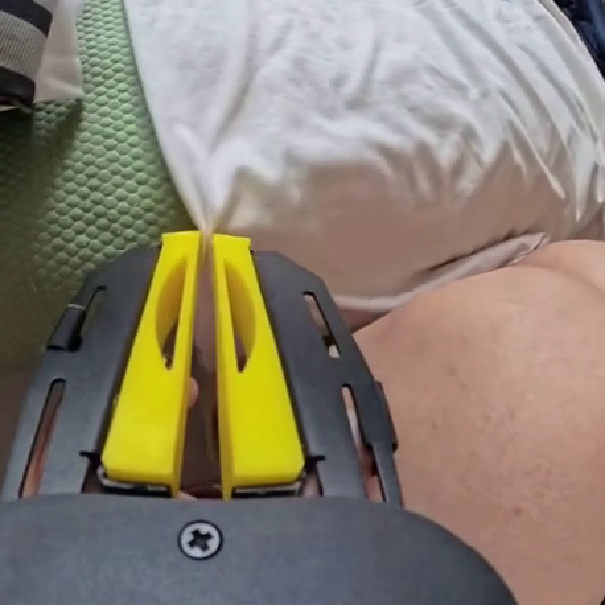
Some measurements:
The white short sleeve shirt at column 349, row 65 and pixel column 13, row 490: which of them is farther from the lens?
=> white short sleeve shirt at column 349, row 65
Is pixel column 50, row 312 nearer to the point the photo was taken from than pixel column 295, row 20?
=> Yes.
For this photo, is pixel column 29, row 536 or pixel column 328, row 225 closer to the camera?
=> pixel column 29, row 536
